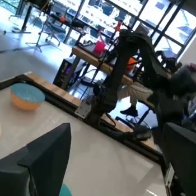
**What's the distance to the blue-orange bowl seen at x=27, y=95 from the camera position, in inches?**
25.3 inches

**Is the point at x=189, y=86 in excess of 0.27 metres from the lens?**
yes

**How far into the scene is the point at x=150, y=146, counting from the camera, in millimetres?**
815 millimetres

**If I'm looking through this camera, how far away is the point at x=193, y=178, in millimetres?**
77 millimetres

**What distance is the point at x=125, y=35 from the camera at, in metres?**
0.666 metres

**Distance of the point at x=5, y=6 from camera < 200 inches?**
yes

